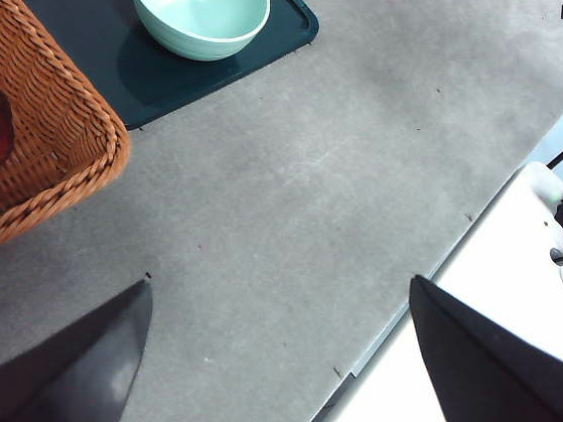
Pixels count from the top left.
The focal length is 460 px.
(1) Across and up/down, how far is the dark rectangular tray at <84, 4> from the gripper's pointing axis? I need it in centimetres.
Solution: Go 17.7 cm to the left and 7.5 cm up.
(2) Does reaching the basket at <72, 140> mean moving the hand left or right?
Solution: That's left.
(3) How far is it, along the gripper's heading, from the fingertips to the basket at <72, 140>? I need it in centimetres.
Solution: 20.4 cm more.
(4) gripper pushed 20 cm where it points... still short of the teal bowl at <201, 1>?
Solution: yes
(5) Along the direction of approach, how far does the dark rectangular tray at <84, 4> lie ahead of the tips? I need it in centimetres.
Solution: The dark rectangular tray at <84, 4>: 33.1 cm.
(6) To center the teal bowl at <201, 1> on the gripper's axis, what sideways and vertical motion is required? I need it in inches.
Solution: The sideways and vertical offset from the gripper's axis to the teal bowl at <201, 1> is 3.2 in to the left and 3.1 in up.
